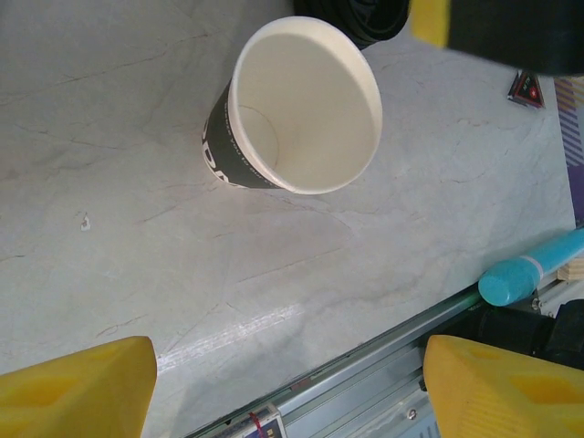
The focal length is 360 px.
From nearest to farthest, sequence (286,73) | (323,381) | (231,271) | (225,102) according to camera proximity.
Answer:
(225,102) < (286,73) < (231,271) < (323,381)

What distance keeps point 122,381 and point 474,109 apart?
444 millimetres

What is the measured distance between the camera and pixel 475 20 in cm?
11.1

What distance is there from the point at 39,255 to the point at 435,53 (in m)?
0.403

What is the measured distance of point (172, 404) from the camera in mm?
250

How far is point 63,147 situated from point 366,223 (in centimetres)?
24.5

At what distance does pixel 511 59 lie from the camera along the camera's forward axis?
106 millimetres

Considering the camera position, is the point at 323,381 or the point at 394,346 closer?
the point at 323,381

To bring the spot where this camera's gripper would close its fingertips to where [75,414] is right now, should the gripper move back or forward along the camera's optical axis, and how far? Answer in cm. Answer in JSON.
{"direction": "back", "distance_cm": 3.2}

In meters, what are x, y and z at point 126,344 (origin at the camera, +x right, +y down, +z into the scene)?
(-0.038, 0.029, 0.083)

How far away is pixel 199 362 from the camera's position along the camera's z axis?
25.9 cm

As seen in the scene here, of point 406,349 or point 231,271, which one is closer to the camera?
point 231,271

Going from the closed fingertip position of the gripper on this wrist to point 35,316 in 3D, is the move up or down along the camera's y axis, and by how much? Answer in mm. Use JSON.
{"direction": "down", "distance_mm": 23}

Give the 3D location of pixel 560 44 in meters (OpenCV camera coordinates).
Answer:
(0.075, -0.048, 0.097)

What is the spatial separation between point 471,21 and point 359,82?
0.292ft

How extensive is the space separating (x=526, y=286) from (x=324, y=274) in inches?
9.16

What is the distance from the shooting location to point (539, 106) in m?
0.454

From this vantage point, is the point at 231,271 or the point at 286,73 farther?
the point at 231,271

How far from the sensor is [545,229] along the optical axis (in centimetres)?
47.0

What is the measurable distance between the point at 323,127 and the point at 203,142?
9.1 cm

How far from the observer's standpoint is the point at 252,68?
190 mm

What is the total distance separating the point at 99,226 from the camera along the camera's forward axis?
0.231 meters

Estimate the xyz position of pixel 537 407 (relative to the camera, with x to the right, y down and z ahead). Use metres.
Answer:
(0.042, 0.031, 0.059)

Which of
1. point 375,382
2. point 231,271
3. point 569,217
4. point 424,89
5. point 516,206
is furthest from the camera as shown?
point 569,217

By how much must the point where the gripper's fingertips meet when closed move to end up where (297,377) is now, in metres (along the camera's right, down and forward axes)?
(0.008, 0.095, 0.203)

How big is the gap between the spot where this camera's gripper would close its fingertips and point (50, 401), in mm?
53

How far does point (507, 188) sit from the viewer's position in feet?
1.421
